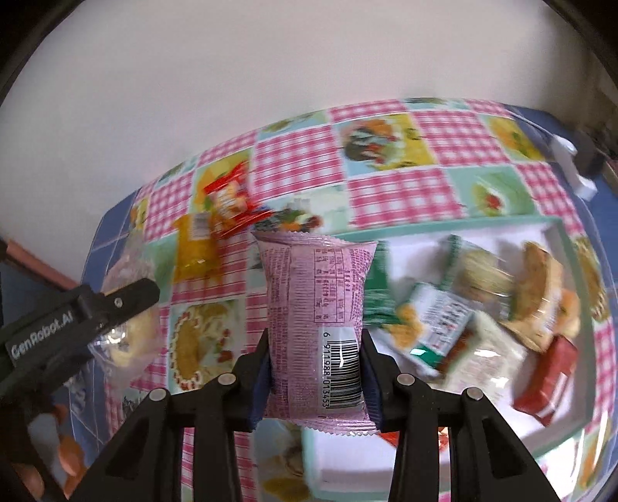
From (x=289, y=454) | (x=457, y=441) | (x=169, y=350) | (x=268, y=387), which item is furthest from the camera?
(x=169, y=350)

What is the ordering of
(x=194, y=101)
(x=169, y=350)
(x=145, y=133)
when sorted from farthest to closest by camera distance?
1. (x=145, y=133)
2. (x=194, y=101)
3. (x=169, y=350)

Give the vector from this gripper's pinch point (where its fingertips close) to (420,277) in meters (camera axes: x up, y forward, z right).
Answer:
(0.032, 0.073, 0.097)

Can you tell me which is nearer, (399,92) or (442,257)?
(442,257)

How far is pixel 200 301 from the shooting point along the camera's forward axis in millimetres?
264

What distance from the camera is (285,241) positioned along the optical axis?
102mm

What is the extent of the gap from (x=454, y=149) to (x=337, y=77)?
0.21 meters

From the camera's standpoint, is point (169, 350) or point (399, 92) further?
point (399, 92)

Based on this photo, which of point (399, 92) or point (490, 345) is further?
point (399, 92)

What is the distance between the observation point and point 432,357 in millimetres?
151

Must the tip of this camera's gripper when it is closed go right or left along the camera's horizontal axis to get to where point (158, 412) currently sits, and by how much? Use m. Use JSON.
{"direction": "left", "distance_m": 0.050}

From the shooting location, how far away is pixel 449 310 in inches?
6.34

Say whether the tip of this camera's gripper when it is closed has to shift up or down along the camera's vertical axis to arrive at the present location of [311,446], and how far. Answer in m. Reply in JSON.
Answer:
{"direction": "down", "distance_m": 0.102}

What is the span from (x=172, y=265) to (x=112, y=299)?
0.772 feet

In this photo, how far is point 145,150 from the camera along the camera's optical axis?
1.173ft

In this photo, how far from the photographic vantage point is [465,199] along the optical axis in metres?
0.22

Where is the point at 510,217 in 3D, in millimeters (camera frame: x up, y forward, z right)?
(53, 169, 193)

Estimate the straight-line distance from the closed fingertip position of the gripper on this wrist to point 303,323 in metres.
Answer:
0.04

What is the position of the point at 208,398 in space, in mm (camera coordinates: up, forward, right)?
(-41, 64, -34)

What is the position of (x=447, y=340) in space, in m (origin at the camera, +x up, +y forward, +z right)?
(-0.052, 0.153, 0.100)

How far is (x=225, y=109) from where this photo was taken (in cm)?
31.8

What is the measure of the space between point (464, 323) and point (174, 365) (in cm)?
31.0

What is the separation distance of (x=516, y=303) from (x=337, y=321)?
0.16 m

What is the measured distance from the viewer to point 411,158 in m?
0.26

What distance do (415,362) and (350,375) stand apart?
0.293ft

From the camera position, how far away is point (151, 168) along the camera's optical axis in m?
0.40

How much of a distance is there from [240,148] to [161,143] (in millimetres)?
192
